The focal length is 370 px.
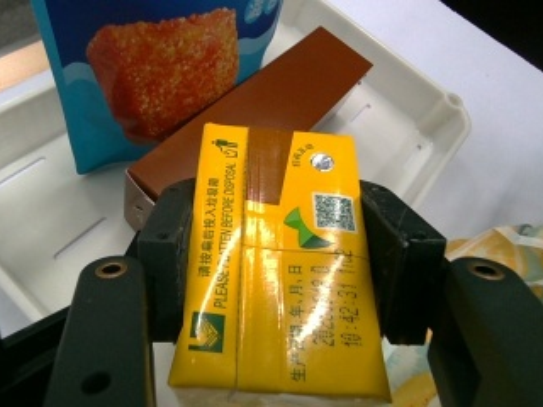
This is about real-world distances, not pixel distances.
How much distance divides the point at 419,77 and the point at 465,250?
15.9cm

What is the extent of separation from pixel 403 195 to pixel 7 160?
26.8 cm

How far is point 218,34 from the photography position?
17.1 centimetres

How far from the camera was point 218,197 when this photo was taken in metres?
0.096

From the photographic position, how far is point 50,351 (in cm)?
6.5

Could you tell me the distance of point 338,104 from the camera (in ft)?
0.792

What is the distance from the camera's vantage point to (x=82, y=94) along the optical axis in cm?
16.0

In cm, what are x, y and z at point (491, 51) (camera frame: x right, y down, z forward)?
(25.3, -17.6, 45.0)

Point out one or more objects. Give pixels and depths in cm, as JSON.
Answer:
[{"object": "blue snack pouch", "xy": [150, 70], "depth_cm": 16.5}, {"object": "brown biscuit box", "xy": [258, 105], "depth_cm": 21.0}, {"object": "carton", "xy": [280, 255], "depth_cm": 8.8}]

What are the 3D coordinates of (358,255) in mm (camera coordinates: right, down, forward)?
(21, 12, 91)

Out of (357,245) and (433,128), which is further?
(433,128)

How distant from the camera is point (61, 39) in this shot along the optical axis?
0.135 m

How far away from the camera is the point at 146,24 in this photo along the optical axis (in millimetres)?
145

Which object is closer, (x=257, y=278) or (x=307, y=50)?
(x=257, y=278)

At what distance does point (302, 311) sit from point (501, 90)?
0.434 meters

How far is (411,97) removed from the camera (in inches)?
12.83

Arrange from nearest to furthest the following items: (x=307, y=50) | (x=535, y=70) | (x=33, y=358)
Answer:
(x=33, y=358), (x=307, y=50), (x=535, y=70)
